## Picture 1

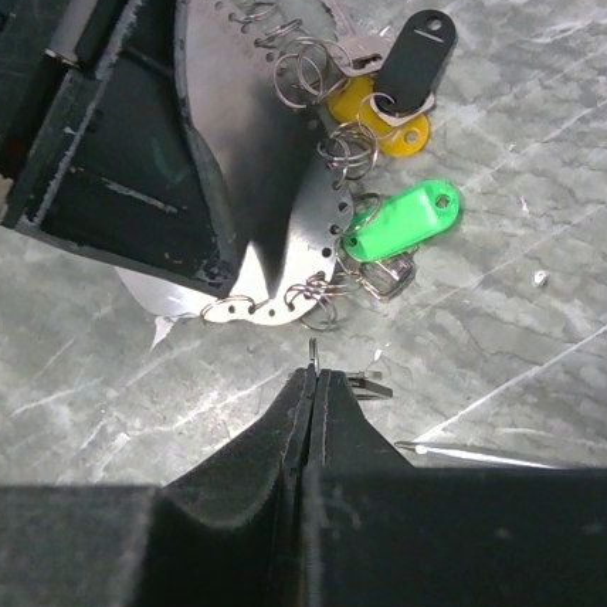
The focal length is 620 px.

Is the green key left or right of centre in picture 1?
right
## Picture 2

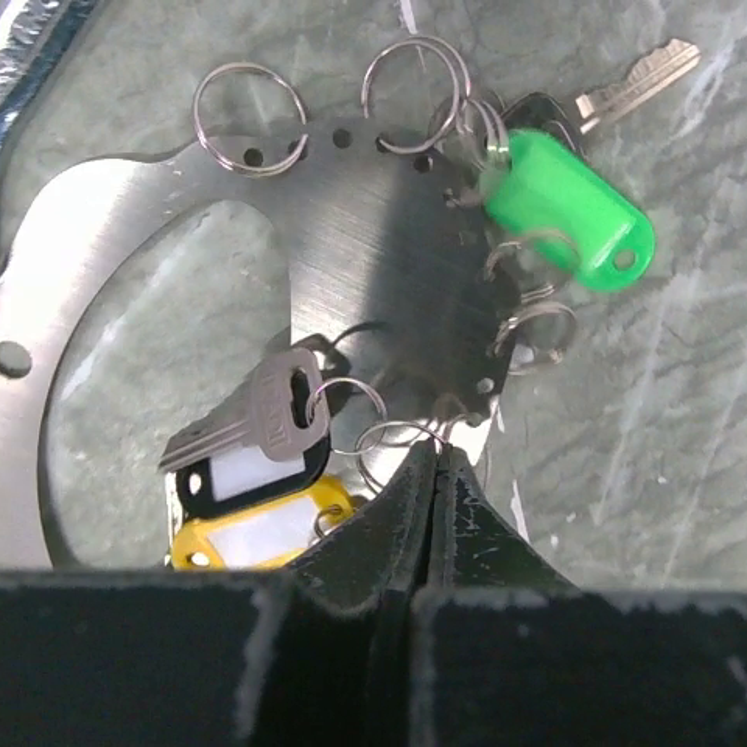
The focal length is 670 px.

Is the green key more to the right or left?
right
